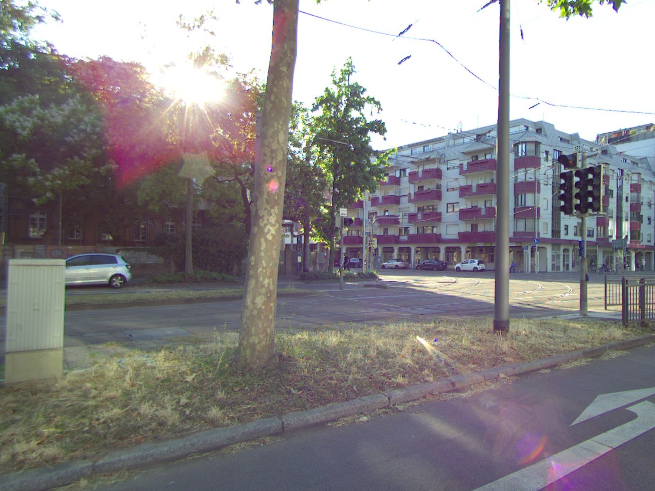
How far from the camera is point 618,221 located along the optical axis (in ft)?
202

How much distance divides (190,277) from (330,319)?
14.4 meters

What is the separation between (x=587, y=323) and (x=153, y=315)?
953 centimetres

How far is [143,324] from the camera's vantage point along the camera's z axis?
9.08m

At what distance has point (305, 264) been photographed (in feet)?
107

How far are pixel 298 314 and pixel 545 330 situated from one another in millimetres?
5809

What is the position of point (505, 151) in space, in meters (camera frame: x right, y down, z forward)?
(3.04, -1.53, 7.14)

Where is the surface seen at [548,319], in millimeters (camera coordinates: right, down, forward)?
(4477, 1444, 8431)

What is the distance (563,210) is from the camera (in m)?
10.7

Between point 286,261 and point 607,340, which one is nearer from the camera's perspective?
point 607,340

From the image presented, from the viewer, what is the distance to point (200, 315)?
34.7 ft

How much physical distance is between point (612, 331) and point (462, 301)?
6.97 metres

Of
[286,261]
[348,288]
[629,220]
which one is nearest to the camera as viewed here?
[348,288]

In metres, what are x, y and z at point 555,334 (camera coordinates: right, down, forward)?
(3.70, 1.38, 6.74)

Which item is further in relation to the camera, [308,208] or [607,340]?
[308,208]

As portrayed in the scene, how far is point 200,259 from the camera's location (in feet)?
90.3

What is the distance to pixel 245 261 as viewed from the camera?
15.1ft

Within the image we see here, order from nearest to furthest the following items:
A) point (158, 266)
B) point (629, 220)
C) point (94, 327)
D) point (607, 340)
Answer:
1. point (607, 340)
2. point (94, 327)
3. point (158, 266)
4. point (629, 220)

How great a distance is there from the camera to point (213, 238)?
27968 mm

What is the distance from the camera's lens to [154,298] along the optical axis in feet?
42.9

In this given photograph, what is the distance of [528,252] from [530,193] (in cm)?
851

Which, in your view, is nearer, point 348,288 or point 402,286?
point 348,288

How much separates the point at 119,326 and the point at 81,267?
1231cm
